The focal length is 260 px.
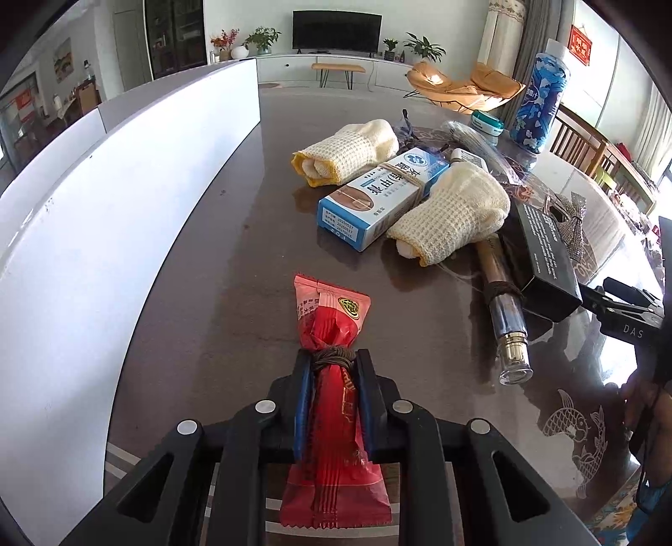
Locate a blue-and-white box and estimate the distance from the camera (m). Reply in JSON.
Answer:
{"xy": [378, 198], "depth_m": 0.169}

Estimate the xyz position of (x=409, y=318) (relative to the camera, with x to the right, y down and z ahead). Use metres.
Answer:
(0.047, 0.016, 0.147)

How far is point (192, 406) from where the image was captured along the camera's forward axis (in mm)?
112

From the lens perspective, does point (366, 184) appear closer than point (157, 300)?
No

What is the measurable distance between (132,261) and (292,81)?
2.856 m

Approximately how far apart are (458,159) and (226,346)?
0.926 feet

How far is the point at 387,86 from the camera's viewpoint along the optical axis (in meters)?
1.978

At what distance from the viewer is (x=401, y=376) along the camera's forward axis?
12.8cm

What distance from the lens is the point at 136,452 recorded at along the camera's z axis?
92 millimetres

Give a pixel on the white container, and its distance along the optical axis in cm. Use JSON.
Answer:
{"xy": [126, 210], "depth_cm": 10.8}

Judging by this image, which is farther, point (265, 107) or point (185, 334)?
point (265, 107)

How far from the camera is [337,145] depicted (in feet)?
0.604

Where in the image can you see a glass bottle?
(506, 332)

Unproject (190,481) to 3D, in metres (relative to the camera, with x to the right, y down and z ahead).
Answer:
(-0.036, 0.048, 0.046)

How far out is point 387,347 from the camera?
13.7 centimetres

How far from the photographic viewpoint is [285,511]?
68 millimetres

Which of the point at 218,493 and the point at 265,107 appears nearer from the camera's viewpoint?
the point at 218,493

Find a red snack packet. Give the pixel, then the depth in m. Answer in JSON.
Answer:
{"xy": [332, 319], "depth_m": 0.112}

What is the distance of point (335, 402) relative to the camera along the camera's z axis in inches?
3.59

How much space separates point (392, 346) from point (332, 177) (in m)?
0.131

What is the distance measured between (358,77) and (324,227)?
275.2 centimetres
